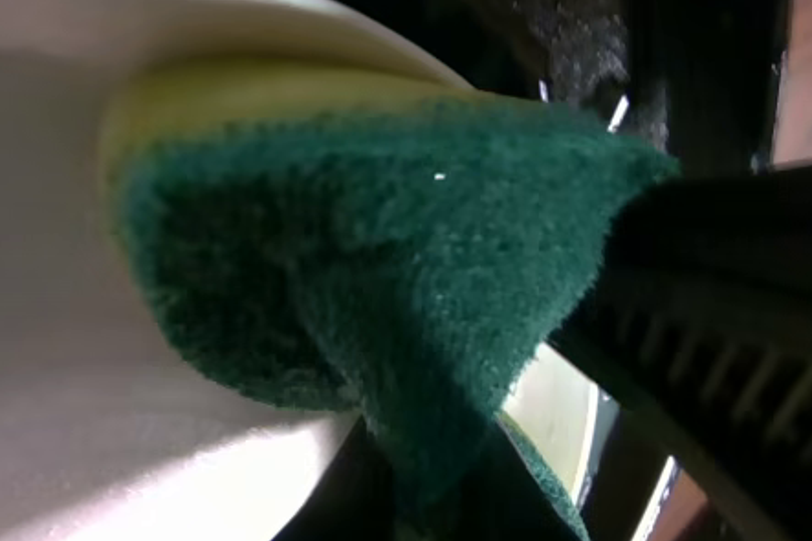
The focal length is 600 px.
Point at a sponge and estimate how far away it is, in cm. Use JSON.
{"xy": [384, 266], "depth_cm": 6.2}
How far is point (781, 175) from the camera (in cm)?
7.3
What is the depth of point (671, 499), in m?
0.234
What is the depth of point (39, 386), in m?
0.073
